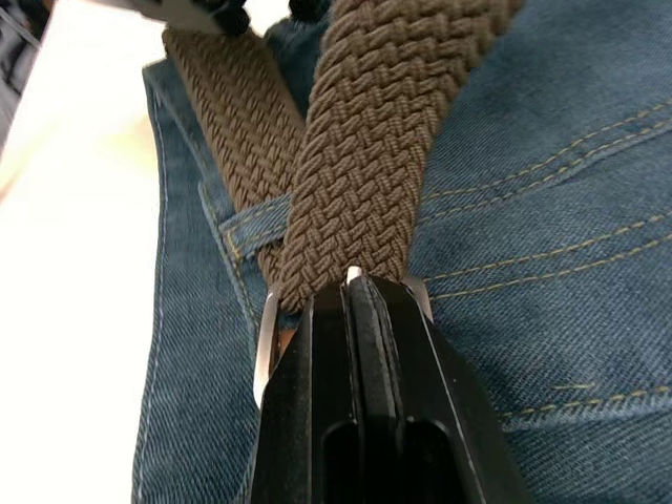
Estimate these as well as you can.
* **depth at the braided belt near <363, 159>:** 9.4 cm
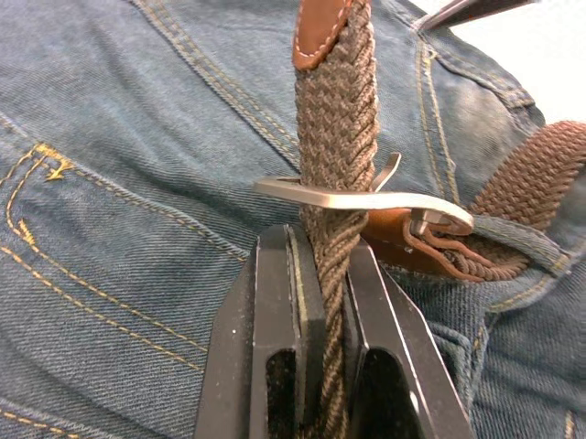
* **depth at the buckle near <367, 197>:** 6.8 cm
